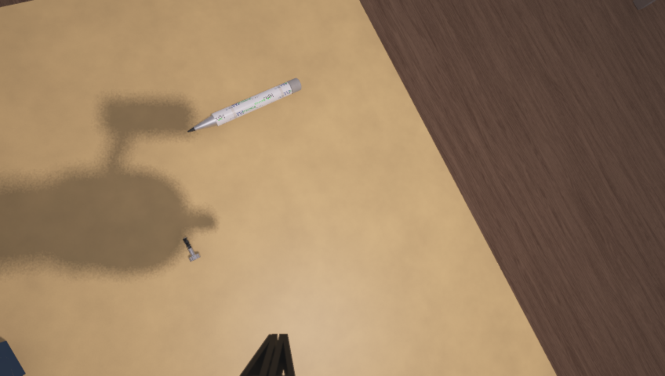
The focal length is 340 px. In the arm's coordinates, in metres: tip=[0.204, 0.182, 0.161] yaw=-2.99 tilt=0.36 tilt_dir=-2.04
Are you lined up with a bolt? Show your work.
Bolt: at (190, 251)
Going straight down, the gripper lands at: (259, 291)
Gap right in the picture ≈ -0.074 m
Gap up in the picture ≈ 0.045 m
Picture right, in the arm's axes = (cos(yaw), sin(yaw)) = (cos(-2.99), sin(-2.99)) = (-0.989, -0.151)
Picture up, in the arm's axes = (-sin(yaw), cos(yaw)) = (0.151, -0.989)
Move = gap right × picture right + gap up × picture up = -0.074 × (-0.989, -0.151) + 0.045 × (0.151, -0.989) = (0.080, -0.033) m
Goal = tip + move = (0.204, 0.182) + (0.080, -0.033) = (0.284, 0.149) m
Distance to move = √(0.080² + (-0.033)²) = 0.087 m
Lined up (within 0.02 m)? 0.087 ≥ 0.02, so no
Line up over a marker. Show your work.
Marker: at (249, 105)
Going straight down, the gripper lands at: (259, 291)
Gap right in the picture ≈ -0.021 m
Gap up in the picture ≈ 0.217 m
Picture right, in the arm's axes = (cos(yaw), sin(yaw)) = (cos(-2.99), sin(-2.99)) = (-0.989, -0.151)
Picture up, in the arm's axes = (-sin(yaw), cos(yaw)) = (0.151, -0.989)
Move = gap right × picture right + gap up × picture up = -0.021 × (-0.989, -0.151) + 0.217 × (0.151, -0.989) = (0.054, -0.211) m
Goal = tip + move = (0.204, 0.182) + (0.054, -0.211) = (0.258, -0.029) m
Distance to move = √(0.054² + (-0.211)²) = 0.218 m
Lined up before the move (within 0.02 m)? 0.218 ≥ 0.02, so no
